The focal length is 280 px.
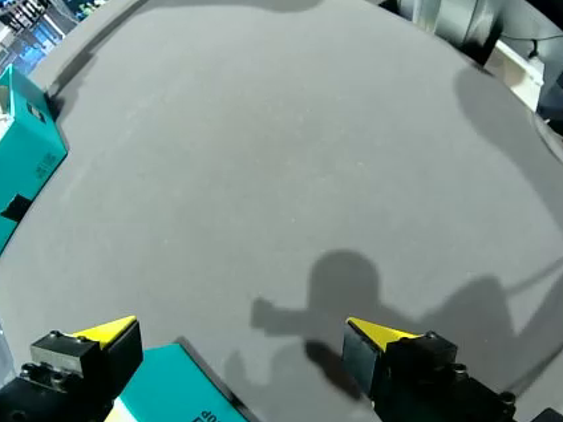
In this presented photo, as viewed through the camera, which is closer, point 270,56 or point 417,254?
point 417,254

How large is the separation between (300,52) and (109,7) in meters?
0.75

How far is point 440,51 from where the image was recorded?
364 mm

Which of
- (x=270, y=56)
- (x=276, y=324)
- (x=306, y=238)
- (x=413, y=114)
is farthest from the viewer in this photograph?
(x=270, y=56)

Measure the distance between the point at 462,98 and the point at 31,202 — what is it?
76.6cm

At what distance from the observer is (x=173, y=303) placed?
296 mm

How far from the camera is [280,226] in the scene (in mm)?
309

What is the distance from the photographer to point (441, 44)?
14.50 inches

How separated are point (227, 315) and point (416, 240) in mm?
221

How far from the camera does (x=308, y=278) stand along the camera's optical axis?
11.31 inches

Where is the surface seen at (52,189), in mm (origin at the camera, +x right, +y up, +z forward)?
(-409, 45, 382)

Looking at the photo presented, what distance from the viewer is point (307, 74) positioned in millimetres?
372

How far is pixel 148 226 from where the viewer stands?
0.33 meters

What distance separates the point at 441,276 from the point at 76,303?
47.5 centimetres

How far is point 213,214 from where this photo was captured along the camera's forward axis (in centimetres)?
32.3

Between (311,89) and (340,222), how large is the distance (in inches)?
7.51

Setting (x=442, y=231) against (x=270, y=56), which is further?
(x=270, y=56)

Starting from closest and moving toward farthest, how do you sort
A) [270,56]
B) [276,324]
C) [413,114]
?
1. [276,324]
2. [413,114]
3. [270,56]

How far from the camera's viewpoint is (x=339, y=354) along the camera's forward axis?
25.7 cm

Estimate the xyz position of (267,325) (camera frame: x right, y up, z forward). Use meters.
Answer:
(-0.013, -0.120, 0.276)

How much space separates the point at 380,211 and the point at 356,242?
0.04m

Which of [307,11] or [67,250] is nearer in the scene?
[67,250]

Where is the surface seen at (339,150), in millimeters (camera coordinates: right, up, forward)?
(70, 72, 328)
